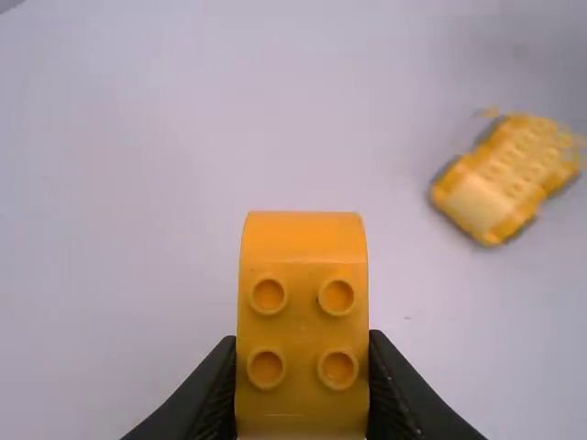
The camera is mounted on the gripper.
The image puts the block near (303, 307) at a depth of 84 millimeters.
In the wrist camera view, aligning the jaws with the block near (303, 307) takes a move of 0 millimeters left and 18 millimeters up.
